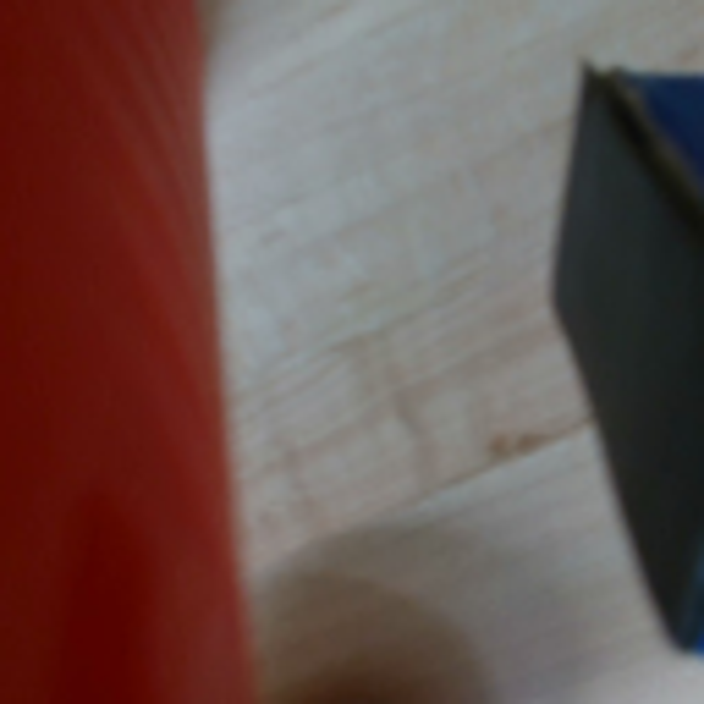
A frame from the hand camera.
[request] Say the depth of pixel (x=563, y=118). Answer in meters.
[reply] 0.102 m
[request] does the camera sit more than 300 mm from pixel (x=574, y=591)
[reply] No
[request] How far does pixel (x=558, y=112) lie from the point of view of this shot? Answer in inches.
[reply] 4.0 in
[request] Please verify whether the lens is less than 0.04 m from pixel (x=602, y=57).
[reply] No
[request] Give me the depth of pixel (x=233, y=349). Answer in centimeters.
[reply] 11.8 cm
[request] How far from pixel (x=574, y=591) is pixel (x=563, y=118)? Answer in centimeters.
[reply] 8.4 cm
